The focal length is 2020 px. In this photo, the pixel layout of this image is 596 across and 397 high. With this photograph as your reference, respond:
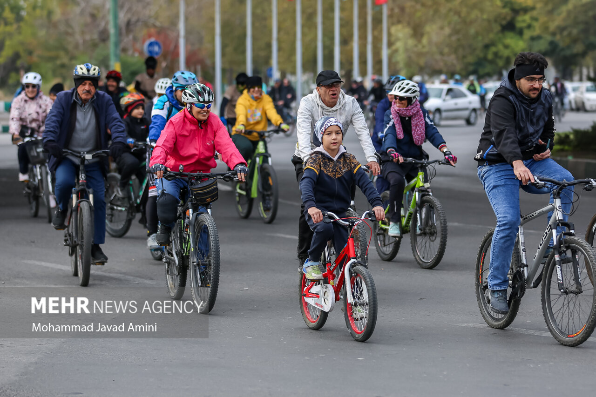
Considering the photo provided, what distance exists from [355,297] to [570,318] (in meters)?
1.40

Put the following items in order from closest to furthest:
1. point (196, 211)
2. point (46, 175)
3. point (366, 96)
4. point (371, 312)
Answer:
point (371, 312)
point (196, 211)
point (46, 175)
point (366, 96)

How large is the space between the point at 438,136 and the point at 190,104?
453 cm

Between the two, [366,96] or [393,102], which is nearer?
[393,102]

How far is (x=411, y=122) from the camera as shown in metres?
19.9

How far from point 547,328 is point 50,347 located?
342cm

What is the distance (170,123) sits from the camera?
15797 millimetres

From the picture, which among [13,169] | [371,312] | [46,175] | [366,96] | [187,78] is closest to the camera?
[371,312]

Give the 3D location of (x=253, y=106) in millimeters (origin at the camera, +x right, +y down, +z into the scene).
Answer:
(-583, -1222, 26828)

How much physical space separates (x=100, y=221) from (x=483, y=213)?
420 inches

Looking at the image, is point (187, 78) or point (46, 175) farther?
point (46, 175)

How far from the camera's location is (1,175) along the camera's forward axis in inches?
1577

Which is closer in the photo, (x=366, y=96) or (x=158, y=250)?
(x=158, y=250)

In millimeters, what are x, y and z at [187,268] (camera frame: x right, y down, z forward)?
(-870, 553, 15914)

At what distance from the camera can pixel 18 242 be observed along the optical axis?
23.0 m

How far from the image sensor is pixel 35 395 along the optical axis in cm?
1048

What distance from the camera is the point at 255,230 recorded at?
25047 millimetres

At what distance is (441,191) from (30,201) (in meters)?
8.78

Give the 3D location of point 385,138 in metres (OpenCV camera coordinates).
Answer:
(0.86, -0.59, 19.89)

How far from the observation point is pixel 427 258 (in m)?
19.5

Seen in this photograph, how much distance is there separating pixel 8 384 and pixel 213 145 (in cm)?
550

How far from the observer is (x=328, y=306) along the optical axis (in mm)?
13203

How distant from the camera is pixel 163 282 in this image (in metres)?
17.8
